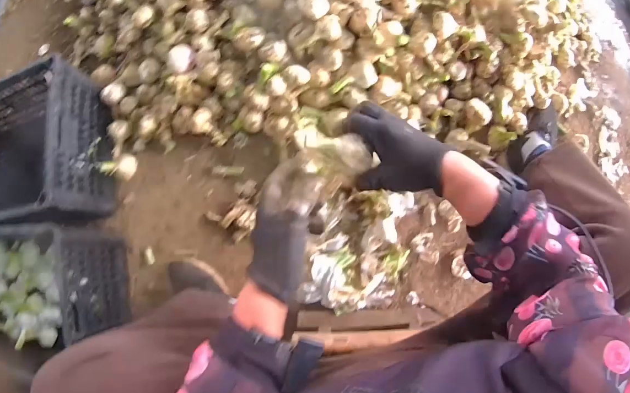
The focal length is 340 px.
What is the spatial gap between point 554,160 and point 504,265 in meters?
0.330

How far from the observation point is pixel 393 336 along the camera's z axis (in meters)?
0.504

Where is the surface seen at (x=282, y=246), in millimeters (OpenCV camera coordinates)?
(-31, 49, 328)

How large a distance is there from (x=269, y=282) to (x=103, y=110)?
0.583 m

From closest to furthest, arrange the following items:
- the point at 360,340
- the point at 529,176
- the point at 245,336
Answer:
1. the point at 245,336
2. the point at 360,340
3. the point at 529,176

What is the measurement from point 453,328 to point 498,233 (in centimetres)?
14.1

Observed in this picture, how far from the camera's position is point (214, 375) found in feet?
0.881

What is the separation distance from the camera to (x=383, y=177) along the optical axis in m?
0.369

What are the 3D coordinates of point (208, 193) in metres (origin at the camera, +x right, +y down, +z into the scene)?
(-0.214, -0.006, 0.663)

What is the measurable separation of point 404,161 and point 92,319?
1.957 ft

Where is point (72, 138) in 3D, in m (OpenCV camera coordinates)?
(-0.454, -0.111, 0.514)

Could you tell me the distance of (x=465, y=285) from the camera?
0.683m

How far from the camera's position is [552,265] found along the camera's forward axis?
285 millimetres

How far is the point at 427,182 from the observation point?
1.177 ft

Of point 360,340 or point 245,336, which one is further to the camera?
point 360,340

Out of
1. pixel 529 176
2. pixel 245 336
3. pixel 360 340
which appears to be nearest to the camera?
pixel 245 336

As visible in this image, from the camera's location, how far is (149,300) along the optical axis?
0.654 meters

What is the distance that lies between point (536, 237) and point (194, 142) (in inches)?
24.58

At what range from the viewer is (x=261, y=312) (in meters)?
0.316

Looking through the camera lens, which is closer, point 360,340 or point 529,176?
point 360,340

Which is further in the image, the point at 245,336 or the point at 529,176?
the point at 529,176

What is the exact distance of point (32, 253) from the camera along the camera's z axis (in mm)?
592

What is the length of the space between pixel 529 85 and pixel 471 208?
20.57 inches
